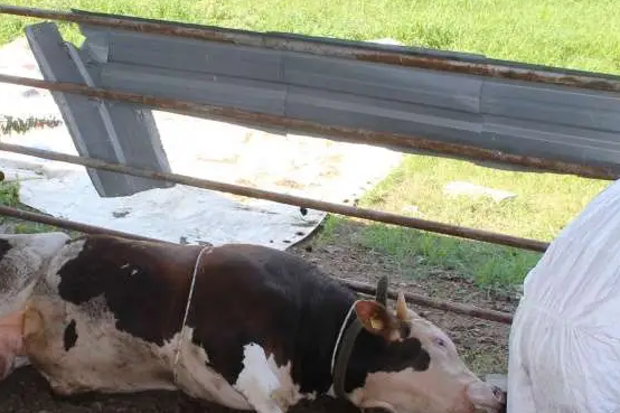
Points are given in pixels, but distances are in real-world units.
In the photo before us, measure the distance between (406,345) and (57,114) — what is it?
17.4 ft

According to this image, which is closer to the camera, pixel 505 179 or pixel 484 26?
pixel 505 179

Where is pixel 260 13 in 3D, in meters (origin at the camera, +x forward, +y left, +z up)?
(17.89, 0.83, 3.21)

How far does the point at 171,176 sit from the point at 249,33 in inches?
28.4

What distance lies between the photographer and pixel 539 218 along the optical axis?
833 centimetres

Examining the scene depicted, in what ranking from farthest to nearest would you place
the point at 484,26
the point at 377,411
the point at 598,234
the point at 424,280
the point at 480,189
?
the point at 484,26
the point at 480,189
the point at 424,280
the point at 377,411
the point at 598,234

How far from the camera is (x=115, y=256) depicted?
4.40 m

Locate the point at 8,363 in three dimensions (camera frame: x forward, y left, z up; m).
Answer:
(4.38, 1.25, -0.65)

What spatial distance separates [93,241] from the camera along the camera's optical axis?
451 cm

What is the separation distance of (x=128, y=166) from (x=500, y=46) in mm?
12356

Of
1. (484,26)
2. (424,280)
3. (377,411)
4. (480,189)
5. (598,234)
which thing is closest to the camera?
(598,234)

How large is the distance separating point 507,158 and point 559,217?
431cm

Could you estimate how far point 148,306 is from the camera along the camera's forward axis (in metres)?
4.26

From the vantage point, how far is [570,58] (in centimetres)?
1622

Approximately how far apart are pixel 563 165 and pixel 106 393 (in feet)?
6.63

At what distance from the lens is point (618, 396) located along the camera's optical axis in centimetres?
308

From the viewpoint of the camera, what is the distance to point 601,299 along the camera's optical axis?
3.03m

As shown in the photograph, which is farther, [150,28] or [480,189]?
[480,189]

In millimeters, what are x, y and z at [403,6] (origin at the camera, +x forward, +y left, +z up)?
(20243, -1715, 3721)

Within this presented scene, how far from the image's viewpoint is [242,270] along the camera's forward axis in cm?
431

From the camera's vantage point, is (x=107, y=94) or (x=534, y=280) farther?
(x=107, y=94)

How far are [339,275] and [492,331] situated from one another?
0.87m

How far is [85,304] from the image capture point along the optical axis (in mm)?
4300
